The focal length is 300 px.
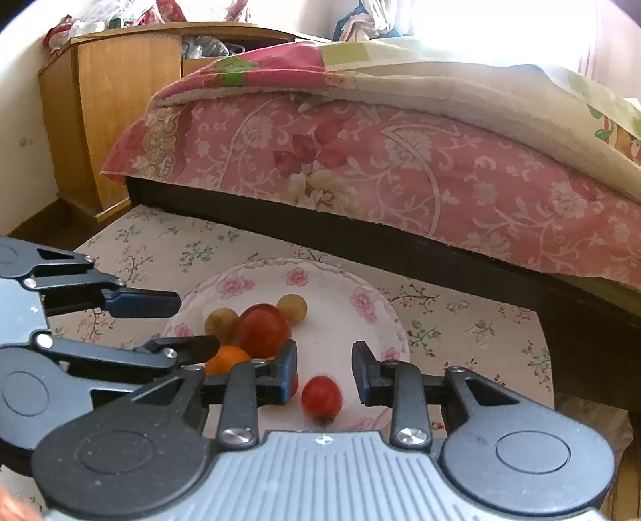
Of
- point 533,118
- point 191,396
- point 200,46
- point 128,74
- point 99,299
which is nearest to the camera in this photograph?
point 191,396

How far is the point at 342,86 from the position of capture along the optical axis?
232 millimetres

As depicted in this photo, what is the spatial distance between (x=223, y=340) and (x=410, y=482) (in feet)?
0.63

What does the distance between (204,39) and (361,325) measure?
1047 mm

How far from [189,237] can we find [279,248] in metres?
0.12

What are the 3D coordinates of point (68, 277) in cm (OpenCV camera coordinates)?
(-13.4, -0.1, 11.4)

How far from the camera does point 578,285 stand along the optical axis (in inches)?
8.82

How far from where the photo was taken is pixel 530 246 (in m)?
0.23

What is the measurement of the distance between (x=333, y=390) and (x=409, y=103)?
9.89 inches

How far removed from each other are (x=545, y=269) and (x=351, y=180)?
0.686ft

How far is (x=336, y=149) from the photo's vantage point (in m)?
0.27

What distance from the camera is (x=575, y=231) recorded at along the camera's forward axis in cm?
20.2

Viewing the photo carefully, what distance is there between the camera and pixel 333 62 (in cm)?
24.0

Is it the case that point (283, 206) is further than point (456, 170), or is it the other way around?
point (283, 206)

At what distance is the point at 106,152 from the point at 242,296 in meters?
0.71

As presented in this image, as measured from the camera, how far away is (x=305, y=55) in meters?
0.25

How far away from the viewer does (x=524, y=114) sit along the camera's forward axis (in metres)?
0.19

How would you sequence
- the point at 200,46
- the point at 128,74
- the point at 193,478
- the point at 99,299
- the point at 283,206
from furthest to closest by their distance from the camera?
the point at 200,46 > the point at 128,74 > the point at 283,206 > the point at 99,299 > the point at 193,478

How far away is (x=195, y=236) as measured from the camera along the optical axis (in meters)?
0.35

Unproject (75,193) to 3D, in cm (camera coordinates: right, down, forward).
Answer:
(-81.0, -27.7, 69.3)

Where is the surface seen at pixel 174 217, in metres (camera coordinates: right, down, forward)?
(-0.211, -0.086, 0.381)

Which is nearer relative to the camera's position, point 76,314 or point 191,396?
point 191,396

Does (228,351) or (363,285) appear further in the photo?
(363,285)
